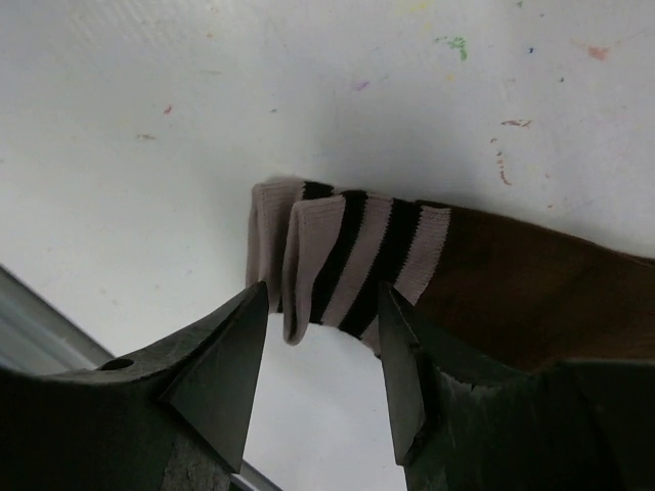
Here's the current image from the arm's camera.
distance pixel (289, 163) and pixel (257, 431)
(Unit: m)
0.188 m.
distance pixel (388, 184) and pixel (516, 469)
(Unit: m)
0.112 m.
distance pixel (352, 17) and pixel (555, 27)
(Unit: m)
0.057 m.
What's the range from the camera to pixel (149, 168), in m?
0.149 m.
Depth reading at pixel (352, 17), in m?
0.114 m.
What's the range from the camera to pixel (516, 469), in m?
0.042 m.
distance camera pixel (257, 431)
(Unit: m)
0.254 m.
